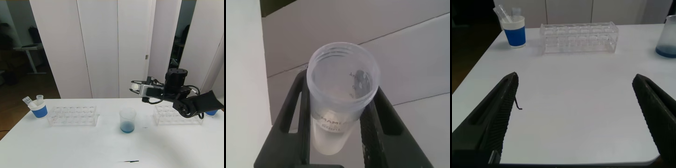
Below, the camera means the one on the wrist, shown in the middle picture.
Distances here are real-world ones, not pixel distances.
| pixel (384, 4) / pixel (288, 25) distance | 617 mm |
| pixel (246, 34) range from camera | 377 mm |
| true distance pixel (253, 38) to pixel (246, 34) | 18 mm |
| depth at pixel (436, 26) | 1056 mm |
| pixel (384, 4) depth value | 1095 mm |
